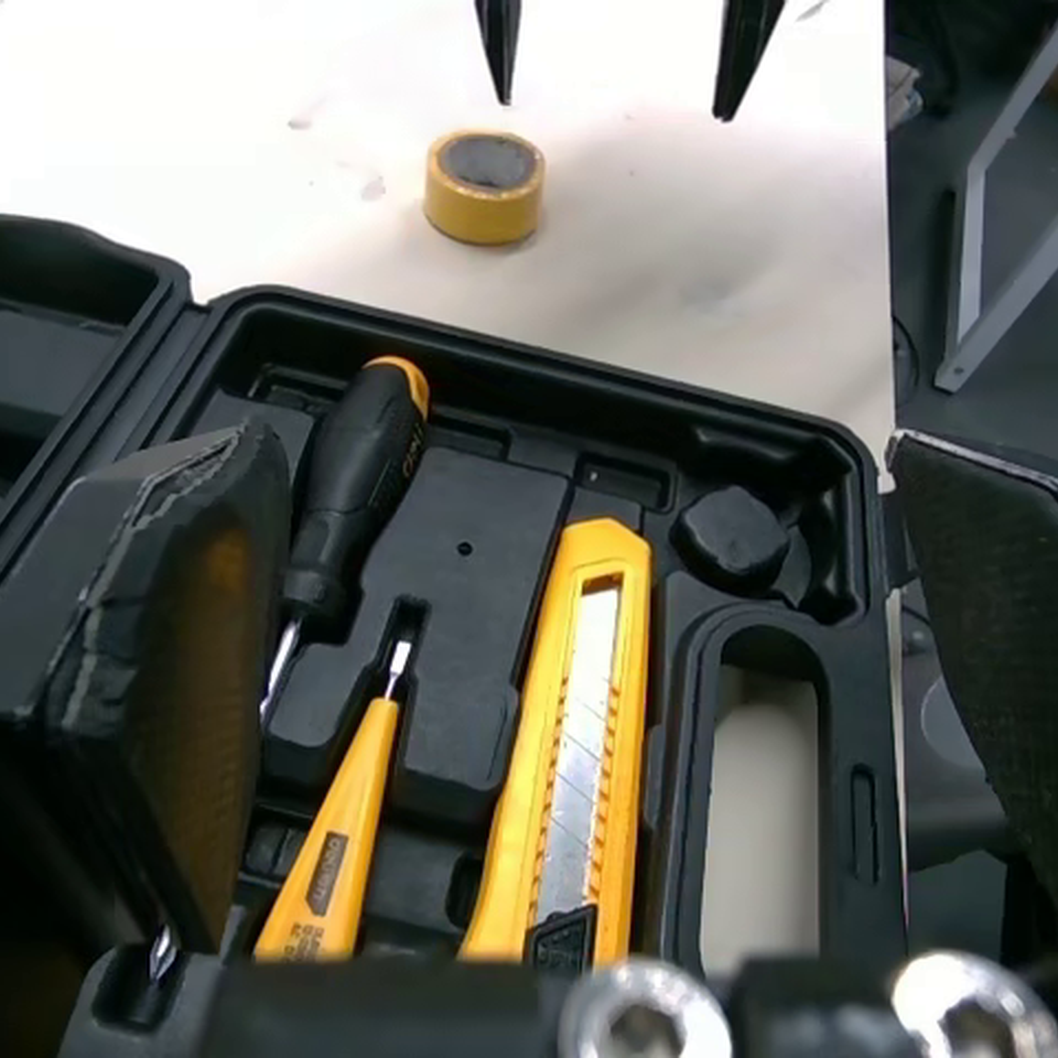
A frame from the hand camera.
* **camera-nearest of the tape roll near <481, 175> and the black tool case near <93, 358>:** The black tool case
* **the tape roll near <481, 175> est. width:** 4.5 cm
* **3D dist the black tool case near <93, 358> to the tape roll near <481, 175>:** 17.6 cm
